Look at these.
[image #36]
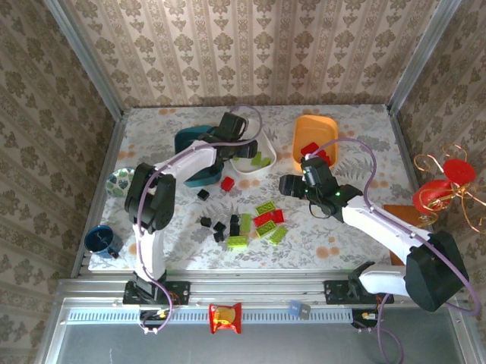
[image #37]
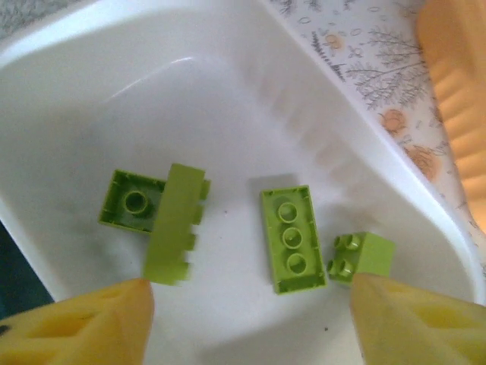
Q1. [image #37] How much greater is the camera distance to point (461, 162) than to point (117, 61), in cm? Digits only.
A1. 3.7

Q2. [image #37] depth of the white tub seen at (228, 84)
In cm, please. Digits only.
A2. 21.4

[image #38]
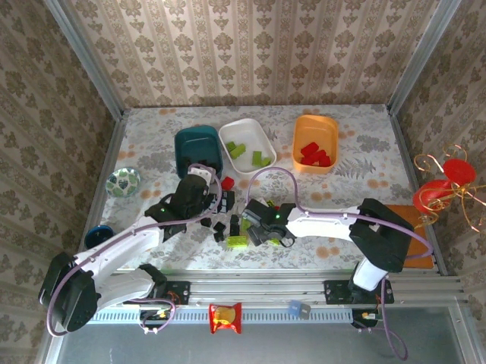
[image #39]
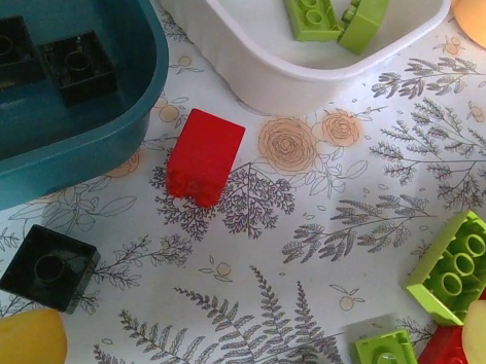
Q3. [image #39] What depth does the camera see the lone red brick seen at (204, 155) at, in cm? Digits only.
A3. 21.2

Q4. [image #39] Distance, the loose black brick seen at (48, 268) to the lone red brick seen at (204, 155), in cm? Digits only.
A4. 9.1

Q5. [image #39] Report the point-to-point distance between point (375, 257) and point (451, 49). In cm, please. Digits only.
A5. 20.0

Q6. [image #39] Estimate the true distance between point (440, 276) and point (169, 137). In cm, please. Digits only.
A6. 17.9

